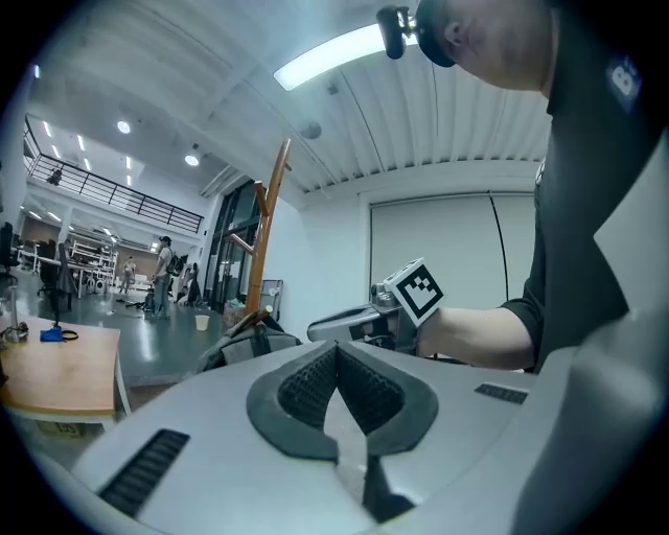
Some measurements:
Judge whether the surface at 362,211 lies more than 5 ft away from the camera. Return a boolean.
true

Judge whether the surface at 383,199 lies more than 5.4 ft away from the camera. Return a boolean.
true

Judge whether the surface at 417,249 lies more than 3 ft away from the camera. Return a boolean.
true

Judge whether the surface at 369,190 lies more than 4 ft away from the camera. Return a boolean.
true

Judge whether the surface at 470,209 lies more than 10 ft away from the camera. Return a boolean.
false

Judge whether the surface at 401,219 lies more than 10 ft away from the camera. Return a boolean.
false

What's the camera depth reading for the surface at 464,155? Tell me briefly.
Roughly 4.6 ft from the viewpoint.

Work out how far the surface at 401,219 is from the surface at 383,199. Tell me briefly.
1.4 ft

